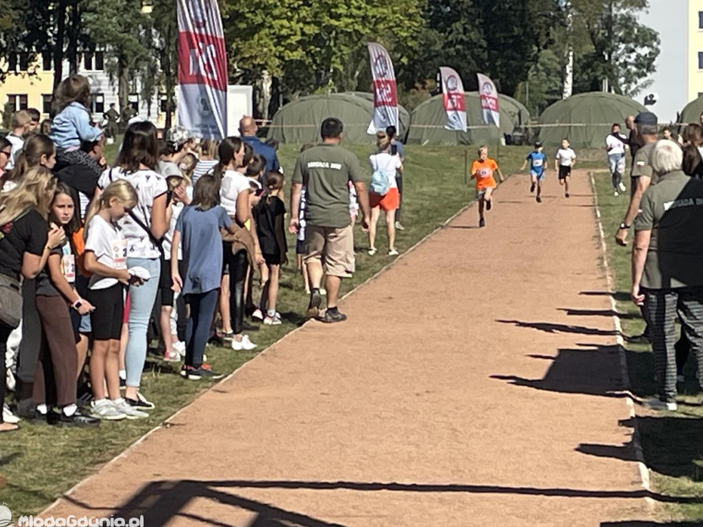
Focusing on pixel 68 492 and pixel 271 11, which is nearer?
pixel 68 492

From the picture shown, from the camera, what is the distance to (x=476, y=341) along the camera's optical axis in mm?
14556

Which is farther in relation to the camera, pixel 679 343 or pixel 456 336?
pixel 456 336

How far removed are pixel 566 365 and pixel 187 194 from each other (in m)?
3.75

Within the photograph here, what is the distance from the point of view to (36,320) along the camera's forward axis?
34.4 feet

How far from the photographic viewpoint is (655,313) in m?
11.2

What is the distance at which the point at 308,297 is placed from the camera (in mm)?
18186

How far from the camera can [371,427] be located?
33.9 ft

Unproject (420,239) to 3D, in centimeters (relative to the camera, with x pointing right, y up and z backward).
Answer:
(124, 44, -2636)

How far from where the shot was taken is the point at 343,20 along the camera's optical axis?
2754 inches

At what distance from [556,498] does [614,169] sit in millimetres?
30255

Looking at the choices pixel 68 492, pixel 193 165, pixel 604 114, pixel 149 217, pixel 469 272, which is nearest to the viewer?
pixel 68 492

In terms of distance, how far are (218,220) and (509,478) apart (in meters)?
4.69

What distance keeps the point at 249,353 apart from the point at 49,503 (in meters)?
5.80

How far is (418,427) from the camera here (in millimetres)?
10320

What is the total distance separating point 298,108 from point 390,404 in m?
52.5

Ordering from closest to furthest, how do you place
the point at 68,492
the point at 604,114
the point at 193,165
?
the point at 68,492, the point at 193,165, the point at 604,114

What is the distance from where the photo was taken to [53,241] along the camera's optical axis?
389 inches

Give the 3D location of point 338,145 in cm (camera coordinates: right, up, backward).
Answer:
(-14, 127, -1575)

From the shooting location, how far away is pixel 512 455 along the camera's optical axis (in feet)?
31.0

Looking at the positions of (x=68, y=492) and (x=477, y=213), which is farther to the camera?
(x=477, y=213)

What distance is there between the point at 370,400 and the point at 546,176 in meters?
39.9

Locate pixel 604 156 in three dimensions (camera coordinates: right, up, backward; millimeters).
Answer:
(10710, 4532, -61900)
